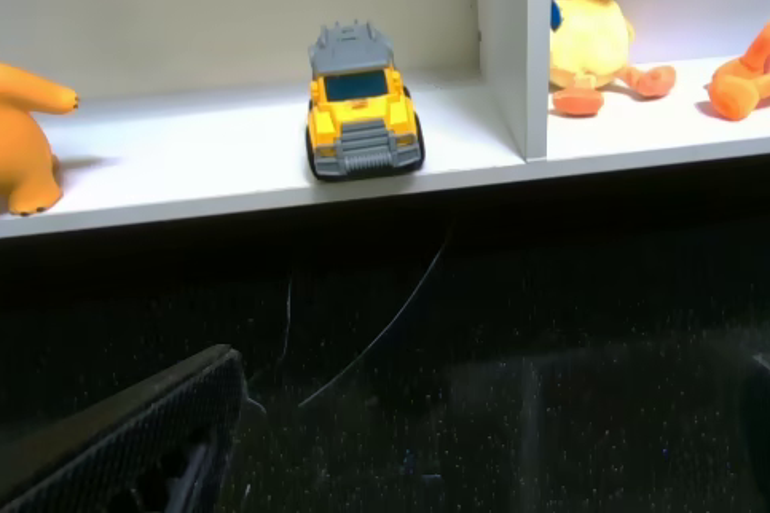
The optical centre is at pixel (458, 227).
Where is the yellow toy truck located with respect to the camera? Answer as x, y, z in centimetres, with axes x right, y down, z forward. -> (-4.8, -4.5, 26.7)
